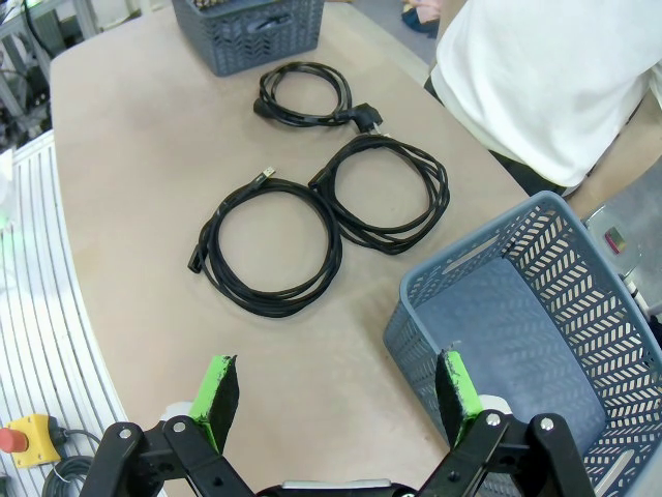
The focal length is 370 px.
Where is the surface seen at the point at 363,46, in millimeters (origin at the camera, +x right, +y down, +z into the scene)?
(62, -401, 634)

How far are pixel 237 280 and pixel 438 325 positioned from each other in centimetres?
23.0

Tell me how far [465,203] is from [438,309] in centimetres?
16.4

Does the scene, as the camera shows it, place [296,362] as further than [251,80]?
No

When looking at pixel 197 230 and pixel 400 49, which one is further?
pixel 400 49

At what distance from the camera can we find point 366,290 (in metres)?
0.420

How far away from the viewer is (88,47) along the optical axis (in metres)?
0.618

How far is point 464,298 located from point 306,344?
192 millimetres

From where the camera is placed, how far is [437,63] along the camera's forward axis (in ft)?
1.813

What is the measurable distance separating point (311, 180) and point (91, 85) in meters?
0.499

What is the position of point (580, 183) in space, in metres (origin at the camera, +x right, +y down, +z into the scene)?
(0.430, -0.125, 0.535)

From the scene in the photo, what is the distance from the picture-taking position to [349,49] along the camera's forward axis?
24.63 inches

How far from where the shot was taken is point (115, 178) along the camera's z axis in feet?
1.522

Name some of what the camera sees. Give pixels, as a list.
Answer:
- red-and-yellow stop button (25, 440)

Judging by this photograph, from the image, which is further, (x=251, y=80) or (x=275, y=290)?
(x=251, y=80)

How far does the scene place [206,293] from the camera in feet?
1.324

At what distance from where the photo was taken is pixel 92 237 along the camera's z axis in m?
0.421

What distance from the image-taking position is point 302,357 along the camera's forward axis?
1.251 feet
